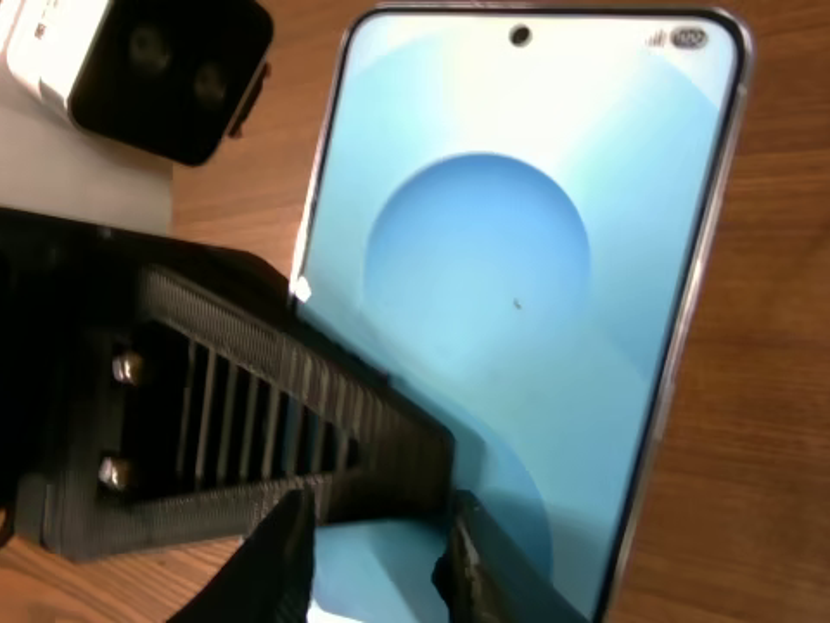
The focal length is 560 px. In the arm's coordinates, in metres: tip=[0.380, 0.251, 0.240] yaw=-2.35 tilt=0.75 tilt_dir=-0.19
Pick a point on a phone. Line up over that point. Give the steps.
Phone: at (531, 130)
Going straight down, the gripper lands at: (381, 515)
Gap right in the image ≈ 0.028 m
Gap up in the image ≈ 0.066 m
Image right, in the arm's axes = (cos(yaw), sin(yaw)) = (cos(-2.35), sin(-2.35)) = (-0.703, -0.711)
Image up, in the arm's axes = (-sin(yaw), cos(yaw)) = (0.711, -0.703)
Move = gap right × image right + gap up × image up = 0.028 × (-0.703, -0.711) + 0.066 × (0.711, -0.703) = (0.027, -0.066) m
New position = tip + move = (0.380, 0.251) + (0.027, -0.066) = (0.407, 0.185) m
Distance to move = √(0.027² + (-0.066)²) = 0.071 m
Already lined up (within 0.02 m)? 0.071 ≥ 0.02, so no
